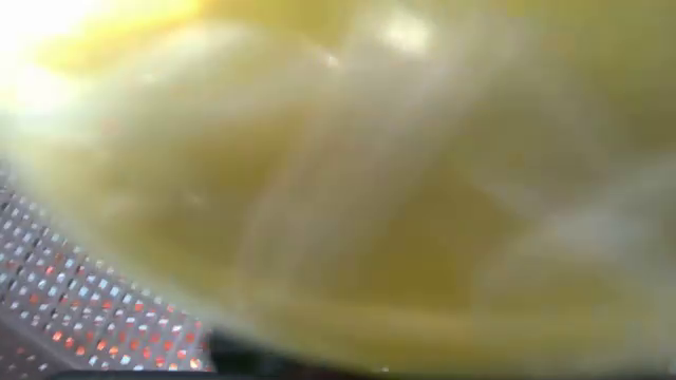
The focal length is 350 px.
Query: depth from camera for the spot at x=158, y=339
Measure in inches.
Result: about 8 inches
Query: i need the depth for the spot at x=19, y=202
Measure in inches.
Result: about 10 inches
Query: Depth estimate for the spot at x=185, y=325, please. Measure in inches.
Result: about 8 inches
Query: What's the distance to the spot at x=91, y=269 from the camera position? Measure in inches.
Result: about 9 inches
Query: How long would a straight line from the spot at x=19, y=202 to the spot at x=146, y=355 be? Measure in inches.
Result: about 6 inches
Query: what depth is the spot at x=146, y=355 at
Measure in inches.
Result: about 8 inches
